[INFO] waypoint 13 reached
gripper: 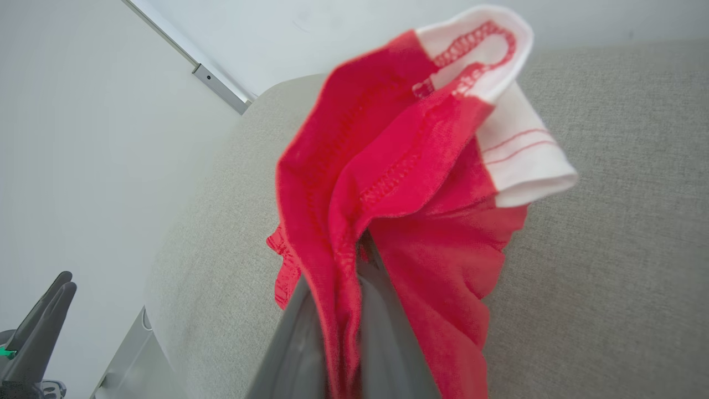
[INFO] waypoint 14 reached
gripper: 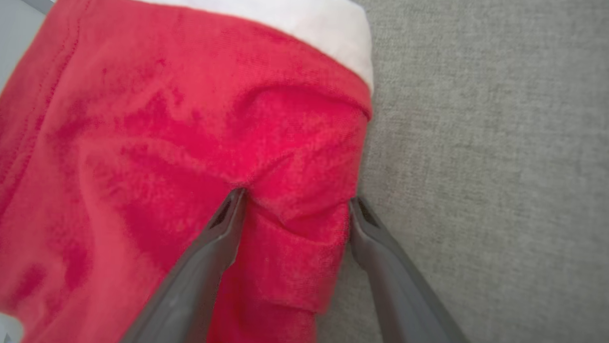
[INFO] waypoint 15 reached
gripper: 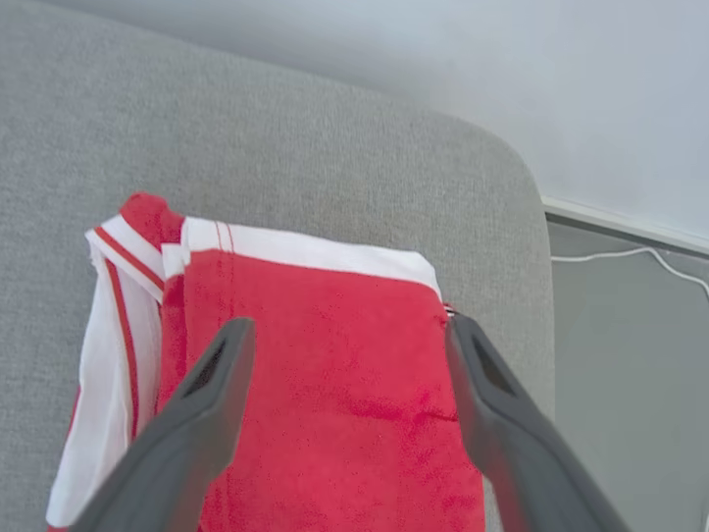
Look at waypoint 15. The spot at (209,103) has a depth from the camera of 28.6 centimetres.
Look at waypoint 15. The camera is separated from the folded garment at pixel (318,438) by 21.1 centimetres.
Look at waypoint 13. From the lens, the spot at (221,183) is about 46.3 centimetres away.
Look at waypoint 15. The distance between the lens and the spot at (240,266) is 20.8 centimetres.
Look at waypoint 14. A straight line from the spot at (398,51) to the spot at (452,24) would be 2.2 centimetres long.
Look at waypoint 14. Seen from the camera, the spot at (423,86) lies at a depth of 9.3 centimetres.
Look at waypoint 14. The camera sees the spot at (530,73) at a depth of 8.1 centimetres.
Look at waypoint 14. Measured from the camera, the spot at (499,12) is 8.9 centimetres away.
